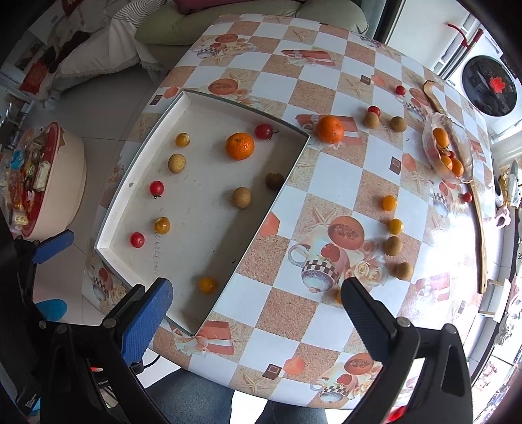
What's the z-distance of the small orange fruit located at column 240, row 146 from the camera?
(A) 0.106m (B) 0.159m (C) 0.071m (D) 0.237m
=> D
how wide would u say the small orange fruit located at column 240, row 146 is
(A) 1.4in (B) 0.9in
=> A
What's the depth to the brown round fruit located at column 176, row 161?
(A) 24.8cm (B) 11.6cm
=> A
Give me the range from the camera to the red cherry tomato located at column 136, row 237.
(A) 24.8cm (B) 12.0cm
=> A
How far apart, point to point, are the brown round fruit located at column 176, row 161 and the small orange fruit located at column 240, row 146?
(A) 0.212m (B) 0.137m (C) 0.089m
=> C
